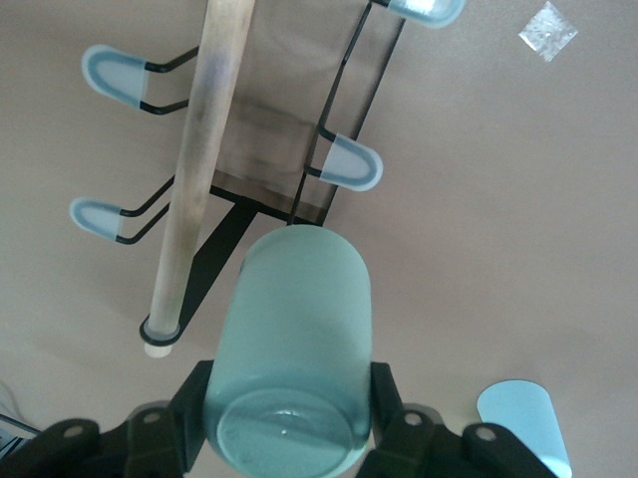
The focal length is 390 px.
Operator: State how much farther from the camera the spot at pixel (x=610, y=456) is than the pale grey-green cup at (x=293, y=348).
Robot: 32.3 centimeters
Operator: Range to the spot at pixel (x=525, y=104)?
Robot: 27.8 centimeters
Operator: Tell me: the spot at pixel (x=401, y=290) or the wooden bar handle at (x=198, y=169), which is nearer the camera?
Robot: the wooden bar handle at (x=198, y=169)
